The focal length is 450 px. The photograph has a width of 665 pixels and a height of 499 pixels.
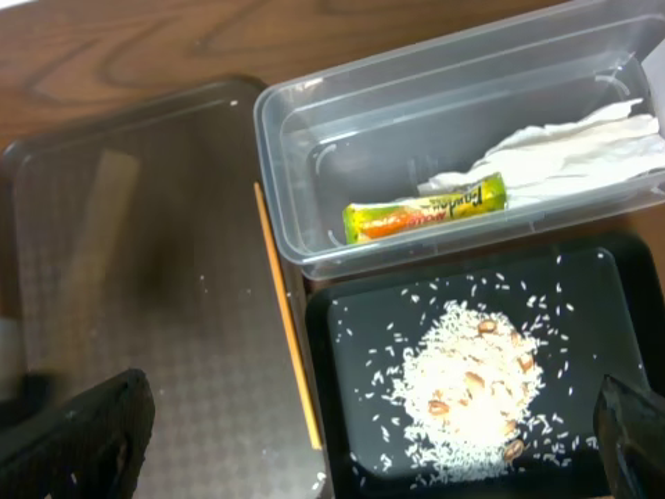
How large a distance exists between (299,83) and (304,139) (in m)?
0.078

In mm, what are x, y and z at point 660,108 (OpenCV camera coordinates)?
(261, -112, 335)

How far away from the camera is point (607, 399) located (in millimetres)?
88

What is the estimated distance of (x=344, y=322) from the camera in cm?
39.2

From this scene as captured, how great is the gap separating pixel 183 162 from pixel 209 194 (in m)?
0.044

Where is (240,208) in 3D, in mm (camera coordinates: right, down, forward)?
(-85, -38, 426)

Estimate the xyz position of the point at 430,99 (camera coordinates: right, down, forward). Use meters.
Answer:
(0.085, -0.130, 0.383)

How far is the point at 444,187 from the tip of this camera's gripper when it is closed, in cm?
29.4

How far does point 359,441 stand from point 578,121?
329mm

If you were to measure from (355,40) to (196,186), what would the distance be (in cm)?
20.6

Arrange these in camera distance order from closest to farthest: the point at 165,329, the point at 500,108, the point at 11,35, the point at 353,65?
the point at 353,65 → the point at 500,108 → the point at 165,329 → the point at 11,35

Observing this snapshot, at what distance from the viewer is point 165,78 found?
1.522ft

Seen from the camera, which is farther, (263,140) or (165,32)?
(165,32)

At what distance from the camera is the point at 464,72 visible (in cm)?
35.1

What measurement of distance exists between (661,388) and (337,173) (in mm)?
316

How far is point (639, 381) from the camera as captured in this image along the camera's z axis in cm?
33.6

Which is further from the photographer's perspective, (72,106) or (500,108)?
(72,106)

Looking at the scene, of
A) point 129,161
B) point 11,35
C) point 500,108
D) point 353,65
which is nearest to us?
point 353,65

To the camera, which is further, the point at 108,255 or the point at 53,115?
the point at 53,115

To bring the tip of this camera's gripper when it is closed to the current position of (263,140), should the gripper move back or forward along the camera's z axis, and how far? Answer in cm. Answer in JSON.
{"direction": "forward", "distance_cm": 23.3}

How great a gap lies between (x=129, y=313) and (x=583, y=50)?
0.457 m

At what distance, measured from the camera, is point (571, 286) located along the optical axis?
0.355 metres

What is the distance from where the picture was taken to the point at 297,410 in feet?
1.281

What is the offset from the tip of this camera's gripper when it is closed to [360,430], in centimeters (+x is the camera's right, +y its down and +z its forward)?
(1.7, 11.7, 28.2)

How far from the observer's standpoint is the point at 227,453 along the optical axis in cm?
39.9

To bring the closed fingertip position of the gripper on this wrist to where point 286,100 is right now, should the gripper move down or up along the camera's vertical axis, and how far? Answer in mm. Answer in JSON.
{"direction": "up", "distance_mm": 145}

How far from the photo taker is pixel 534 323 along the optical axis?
35.8 cm
